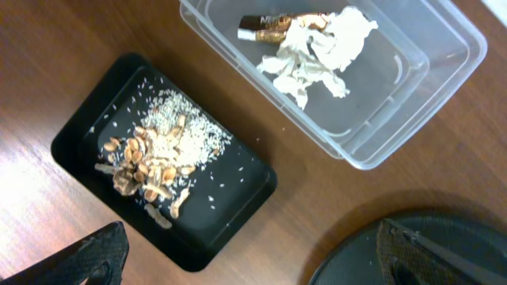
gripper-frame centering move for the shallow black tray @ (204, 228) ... Left: 7.4 centimeters, down: 20.9 centimeters.
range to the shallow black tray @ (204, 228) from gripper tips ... 31.0 centimeters.
